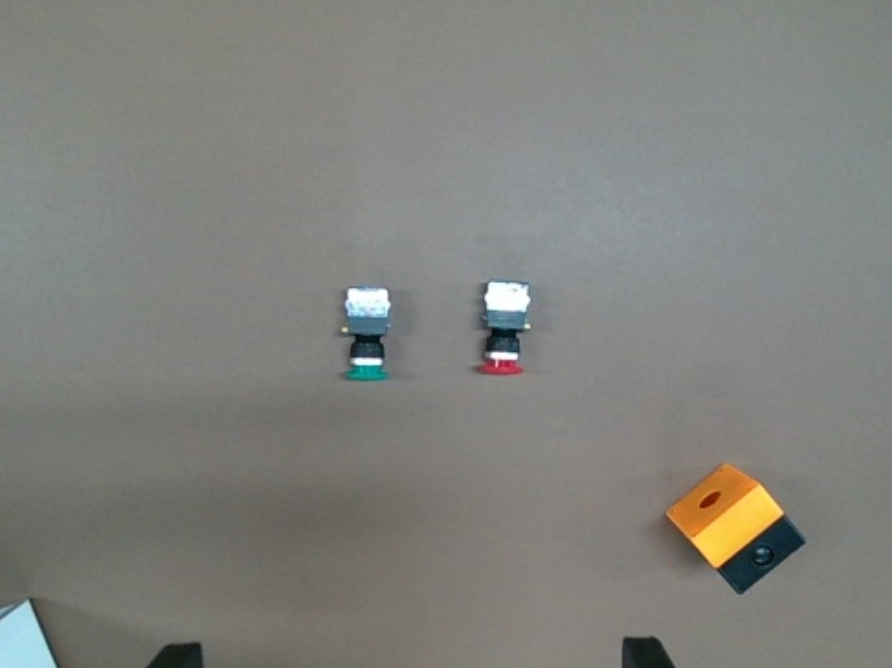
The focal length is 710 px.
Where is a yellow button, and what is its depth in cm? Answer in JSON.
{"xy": [727, 509], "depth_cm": 56.7}
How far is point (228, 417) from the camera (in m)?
0.627
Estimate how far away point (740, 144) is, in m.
0.594
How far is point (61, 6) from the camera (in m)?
0.572
